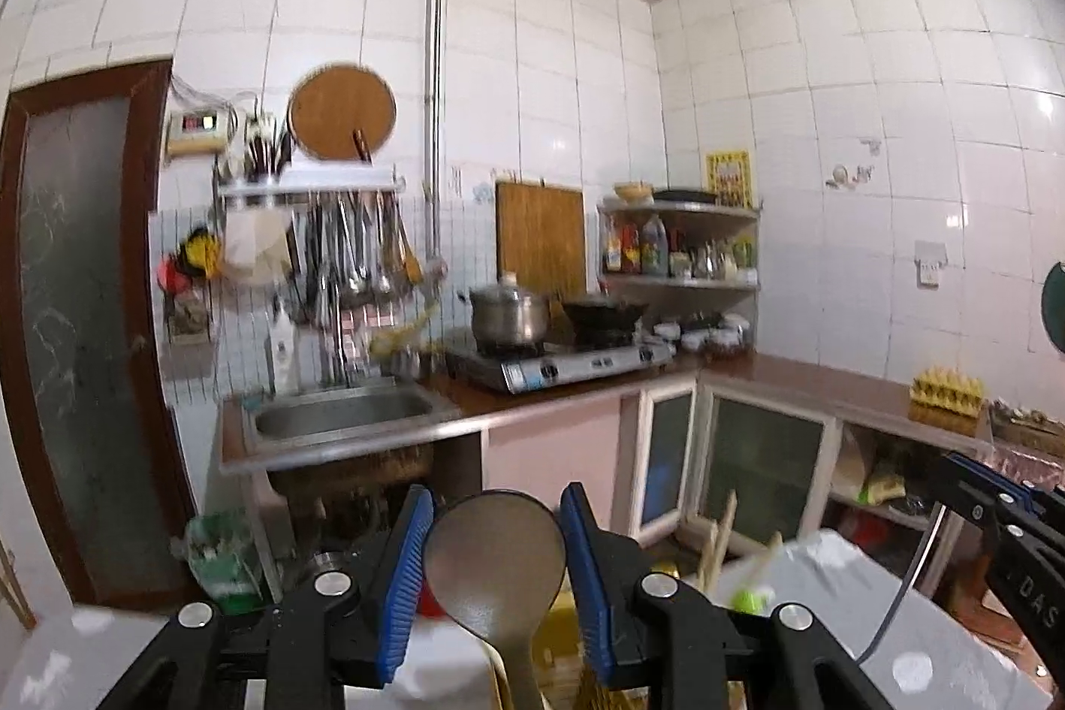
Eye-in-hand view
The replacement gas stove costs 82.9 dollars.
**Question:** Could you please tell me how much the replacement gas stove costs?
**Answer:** The replacement gas stove costs 82.9 dollars.

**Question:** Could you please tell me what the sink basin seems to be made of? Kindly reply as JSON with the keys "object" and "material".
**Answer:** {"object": "sink basin", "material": "metal"}

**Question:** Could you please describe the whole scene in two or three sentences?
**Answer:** This is a kitchen with white tiled walls and an L-shaped counter, with cooking equipment, utensils hanging on the wall and shelves of bottles in the corner. In the foreground, black gripper jaws with blue pads are positioned on either side of a flat, rounded utensil. A pale tabletop can be seen below, and a door with a brown frame stands on the left.

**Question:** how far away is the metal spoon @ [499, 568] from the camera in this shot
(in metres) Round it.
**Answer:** 0.10

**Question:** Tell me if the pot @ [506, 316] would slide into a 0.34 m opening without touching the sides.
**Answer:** Yes.

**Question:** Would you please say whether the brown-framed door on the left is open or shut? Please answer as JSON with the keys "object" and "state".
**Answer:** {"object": "brown-framed door", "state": "shut"}

